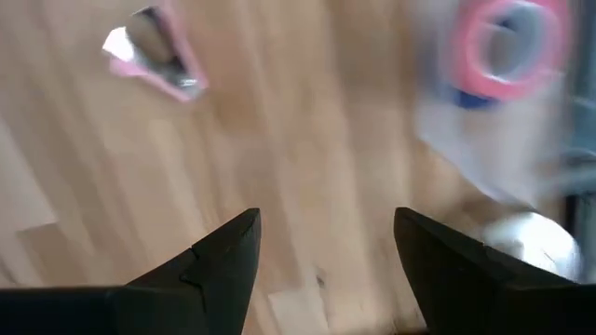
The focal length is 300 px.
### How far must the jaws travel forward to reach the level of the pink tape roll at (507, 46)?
That'd be 0.080 m.

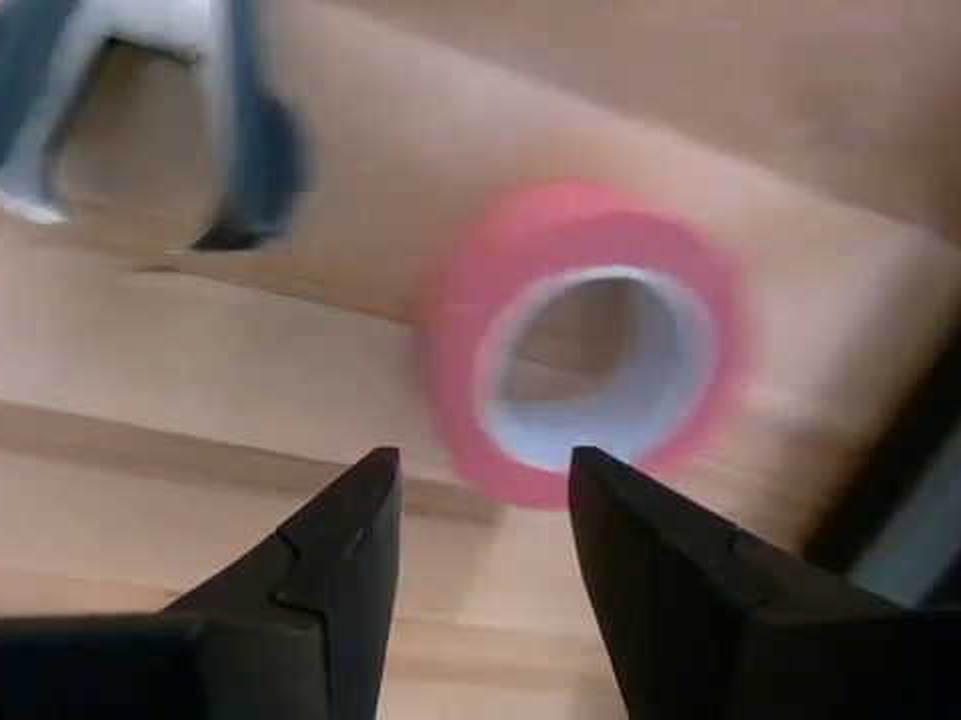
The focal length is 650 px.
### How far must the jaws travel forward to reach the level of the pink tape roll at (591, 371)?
That'd be 0.029 m.

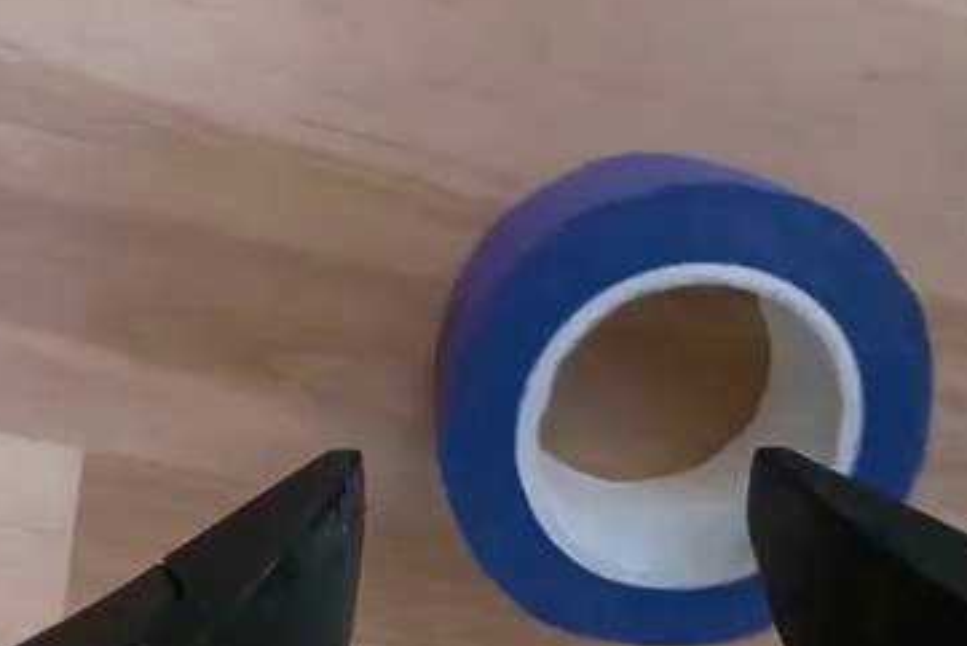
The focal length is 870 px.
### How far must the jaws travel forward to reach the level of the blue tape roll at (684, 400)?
That'd be 0.020 m.

